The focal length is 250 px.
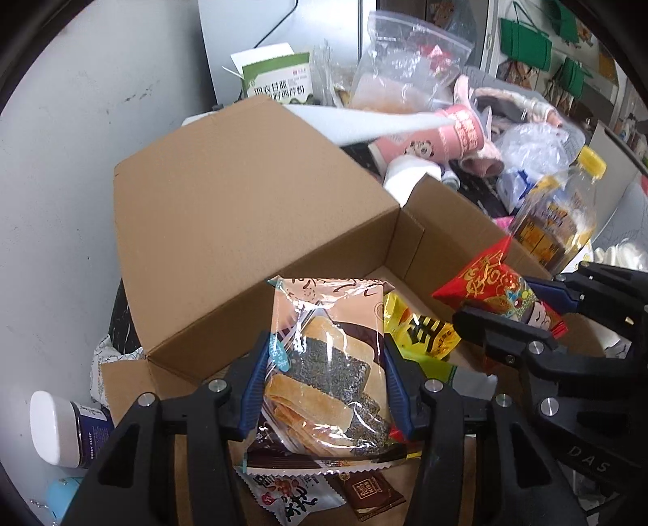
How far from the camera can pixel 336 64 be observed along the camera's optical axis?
337 millimetres

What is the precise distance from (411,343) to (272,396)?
12.9 cm

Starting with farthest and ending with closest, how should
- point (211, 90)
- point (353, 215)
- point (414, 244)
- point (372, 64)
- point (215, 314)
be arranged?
1. point (211, 90)
2. point (372, 64)
3. point (414, 244)
4. point (353, 215)
5. point (215, 314)

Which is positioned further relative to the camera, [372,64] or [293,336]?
[372,64]

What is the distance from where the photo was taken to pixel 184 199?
0.185m

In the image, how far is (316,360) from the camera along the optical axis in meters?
0.101

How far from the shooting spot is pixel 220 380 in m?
0.078

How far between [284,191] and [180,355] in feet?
0.498

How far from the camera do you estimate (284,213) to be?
0.608 feet

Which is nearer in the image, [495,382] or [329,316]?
[329,316]

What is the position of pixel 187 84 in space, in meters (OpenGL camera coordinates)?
(-0.403, 0.567, -0.499)

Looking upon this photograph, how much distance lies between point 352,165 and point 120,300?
0.338 metres

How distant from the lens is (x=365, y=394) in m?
0.093

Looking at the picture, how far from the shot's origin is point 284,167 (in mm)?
206

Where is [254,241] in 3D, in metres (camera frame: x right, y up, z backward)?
(-0.049, 0.023, -0.173)

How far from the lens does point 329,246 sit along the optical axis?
17.9 cm

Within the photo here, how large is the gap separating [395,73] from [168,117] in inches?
20.32
